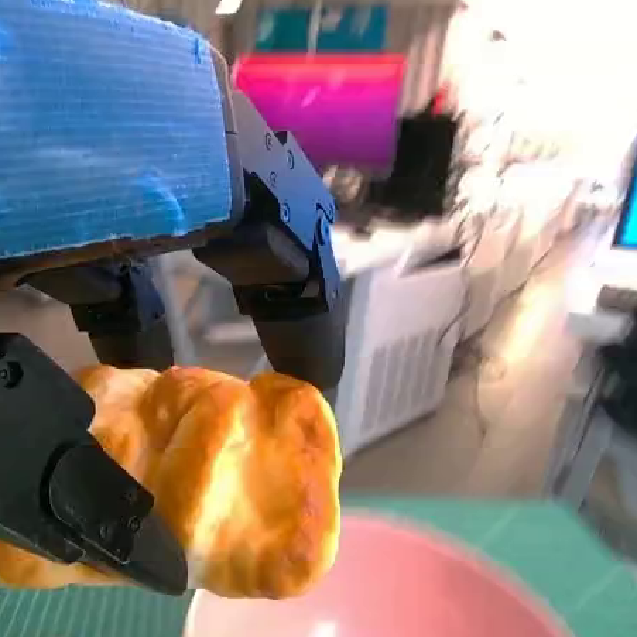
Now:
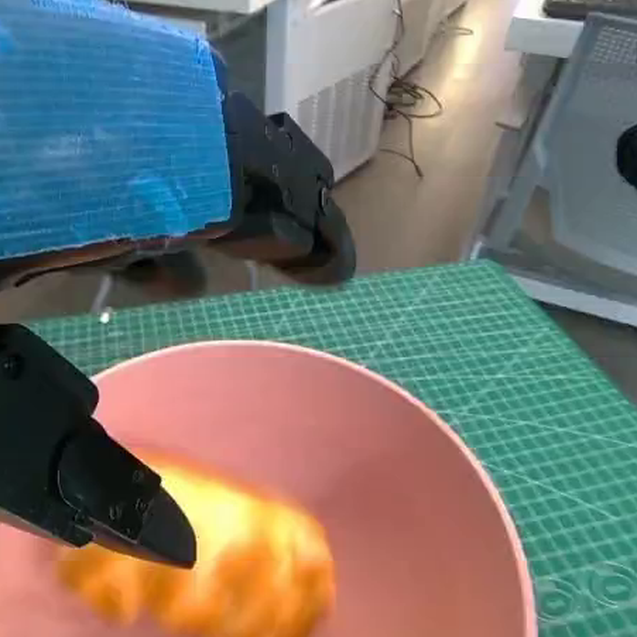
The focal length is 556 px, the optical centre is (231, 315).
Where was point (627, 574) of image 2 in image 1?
out of view
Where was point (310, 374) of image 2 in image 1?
[420, 557]
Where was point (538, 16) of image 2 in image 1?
[593, 312]
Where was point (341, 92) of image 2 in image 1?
[411, 347]
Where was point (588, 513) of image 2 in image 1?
out of view
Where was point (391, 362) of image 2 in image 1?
hidden
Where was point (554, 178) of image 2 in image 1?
[620, 448]
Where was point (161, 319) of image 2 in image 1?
hidden
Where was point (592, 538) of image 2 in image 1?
out of view
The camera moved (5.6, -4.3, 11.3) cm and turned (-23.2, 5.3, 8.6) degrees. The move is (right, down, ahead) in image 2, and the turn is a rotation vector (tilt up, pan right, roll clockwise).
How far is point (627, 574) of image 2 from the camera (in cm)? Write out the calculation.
Same point in image 1: out of view, so can't triangulate
Depth by eye ≈ 27.6 cm
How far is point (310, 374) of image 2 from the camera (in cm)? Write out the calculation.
Same point in image 1: (420, 557)
Lens distortion: small
With the camera's turn undone = (420, 557) rotated by (23.2, -5.3, -8.6) degrees = (367, 292)
Disparity in y = 292 - 374 = -82 px
Pixels from centre = 292 - 315 = -23 px
Depth = (focal length * move down - pixels from centre * move ahead) / disparity = (556 * (-4.3) - (-23) * 11.3) / (-82) = (-2390.8 - (-259.9)) / (-82) = -2130.9 / (-82) = 26.0 cm
